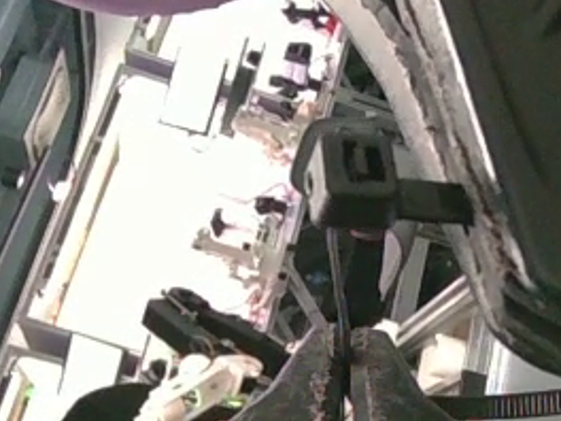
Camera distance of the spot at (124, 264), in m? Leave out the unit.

3.574

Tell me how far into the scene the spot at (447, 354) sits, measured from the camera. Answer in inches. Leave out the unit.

33.9

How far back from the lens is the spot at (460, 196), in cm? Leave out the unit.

8.0

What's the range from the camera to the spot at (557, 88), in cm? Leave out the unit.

7.8

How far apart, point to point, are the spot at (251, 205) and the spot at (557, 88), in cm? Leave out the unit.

349.1

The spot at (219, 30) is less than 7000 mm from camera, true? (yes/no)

yes

